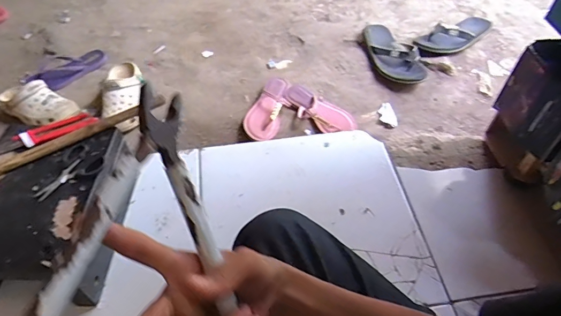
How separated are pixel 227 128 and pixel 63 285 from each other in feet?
2.580

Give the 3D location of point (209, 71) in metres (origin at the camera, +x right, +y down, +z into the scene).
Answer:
(-0.209, -0.255, 1.154)

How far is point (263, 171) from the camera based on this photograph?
2.593ft

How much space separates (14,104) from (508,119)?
1110mm

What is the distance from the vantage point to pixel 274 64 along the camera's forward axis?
1152mm

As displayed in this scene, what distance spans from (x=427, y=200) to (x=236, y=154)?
1.294ft

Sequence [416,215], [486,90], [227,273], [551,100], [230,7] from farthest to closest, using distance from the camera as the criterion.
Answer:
1. [230,7]
2. [486,90]
3. [416,215]
4. [551,100]
5. [227,273]

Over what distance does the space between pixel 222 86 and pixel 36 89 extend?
1.513 feet

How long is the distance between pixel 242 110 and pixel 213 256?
763 mm

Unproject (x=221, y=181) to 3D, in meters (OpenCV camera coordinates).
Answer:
(-0.116, 0.047, 0.777)

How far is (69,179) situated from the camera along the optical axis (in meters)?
0.624

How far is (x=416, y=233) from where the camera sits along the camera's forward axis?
0.714 meters

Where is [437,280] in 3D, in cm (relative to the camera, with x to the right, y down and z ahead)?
(26.4, 20.6, 66.0)

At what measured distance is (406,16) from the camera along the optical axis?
1238mm

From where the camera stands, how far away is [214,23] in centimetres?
129.6

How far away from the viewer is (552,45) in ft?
2.077

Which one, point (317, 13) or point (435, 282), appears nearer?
point (435, 282)

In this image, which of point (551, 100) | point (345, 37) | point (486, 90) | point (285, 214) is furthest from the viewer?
point (345, 37)

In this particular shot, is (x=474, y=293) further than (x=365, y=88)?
No

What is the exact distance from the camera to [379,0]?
1.304 metres

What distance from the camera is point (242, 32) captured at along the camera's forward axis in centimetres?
125.6

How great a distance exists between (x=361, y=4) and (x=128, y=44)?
0.763 m

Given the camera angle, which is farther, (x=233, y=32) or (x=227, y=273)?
(x=233, y=32)
